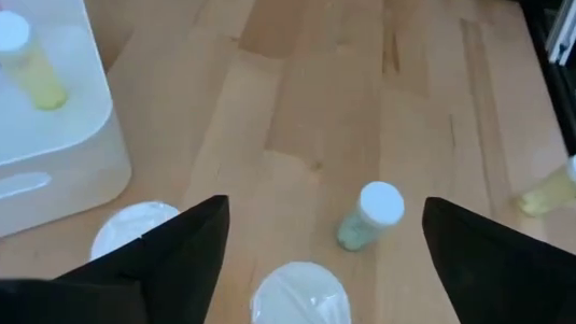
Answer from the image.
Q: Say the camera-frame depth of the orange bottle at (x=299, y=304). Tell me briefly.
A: I'd say 6.3 inches.
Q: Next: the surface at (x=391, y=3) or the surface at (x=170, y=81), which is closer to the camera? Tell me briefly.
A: The surface at (x=170, y=81) is nearer the lens.
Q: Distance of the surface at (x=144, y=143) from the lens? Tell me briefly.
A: Approximately 10.3 inches.
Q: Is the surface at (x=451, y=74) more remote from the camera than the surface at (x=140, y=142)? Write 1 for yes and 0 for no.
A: 1
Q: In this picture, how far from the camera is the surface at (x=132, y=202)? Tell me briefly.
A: Its depth is about 9.4 inches.
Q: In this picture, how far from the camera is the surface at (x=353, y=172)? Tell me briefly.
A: 10.9 inches from the camera.
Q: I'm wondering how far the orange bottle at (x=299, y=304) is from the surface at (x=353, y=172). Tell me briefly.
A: It's about 5.5 inches.
